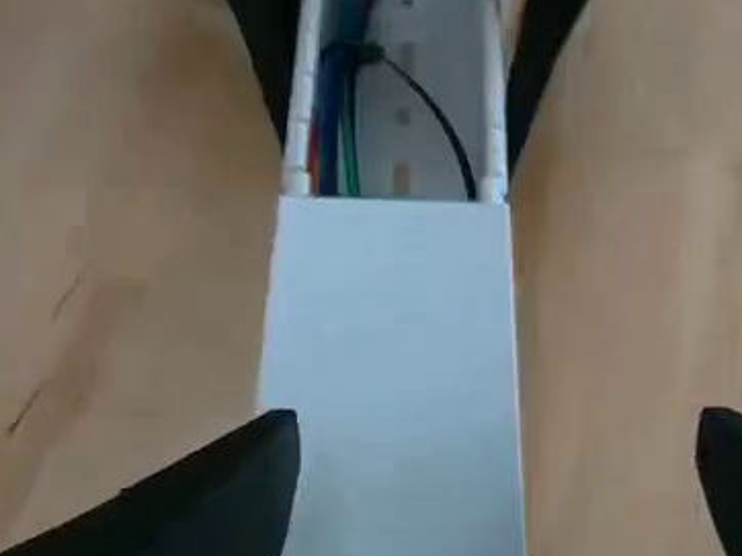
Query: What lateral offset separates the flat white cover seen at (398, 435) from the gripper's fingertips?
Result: Left: 2.1 cm
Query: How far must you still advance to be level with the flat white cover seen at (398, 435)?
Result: 1.1 cm
